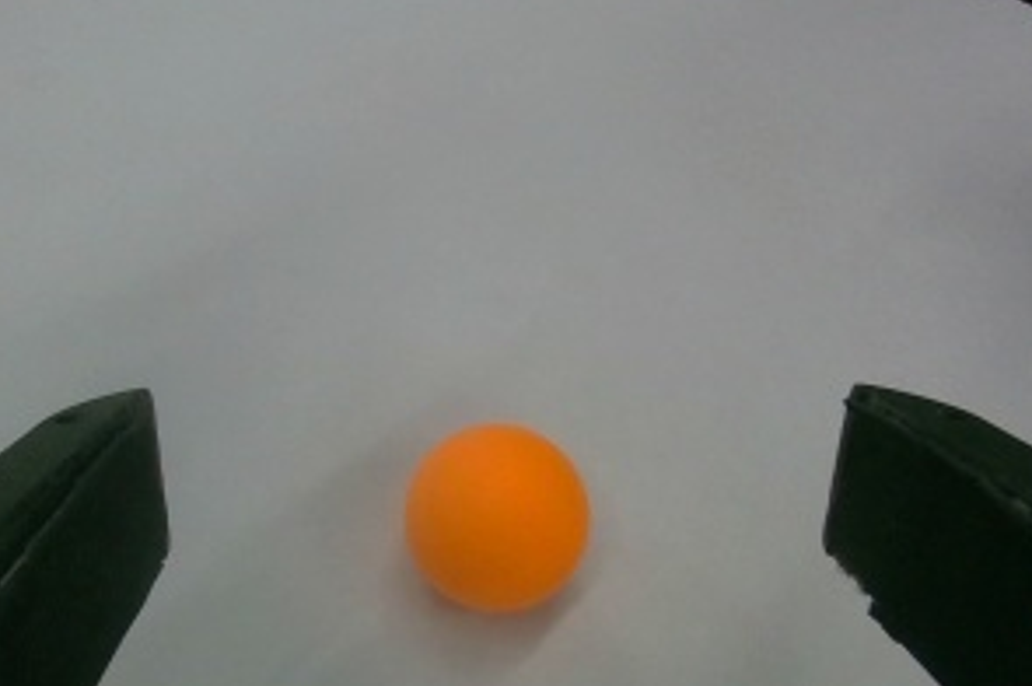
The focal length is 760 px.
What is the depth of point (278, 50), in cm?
28.0
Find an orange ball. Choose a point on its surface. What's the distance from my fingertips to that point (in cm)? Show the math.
Where the fingertips would meet: at (485, 425), depth ≈ 11.4 cm
Orange ball: at (498, 505), depth ≈ 15.1 cm
Ahead = object depth - fingertip depth = 15.1 - 11.4 = 3.7 cm
Right of the fingertips ≈ 0.6 cm
Down from the fingertips ≈ 1.8 cm
Distance = √(ahead² + right² + down²) = √(3.7² + 0.6² + 1.8²) = 4.2 cm
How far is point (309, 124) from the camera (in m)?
0.260
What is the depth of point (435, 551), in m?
0.155
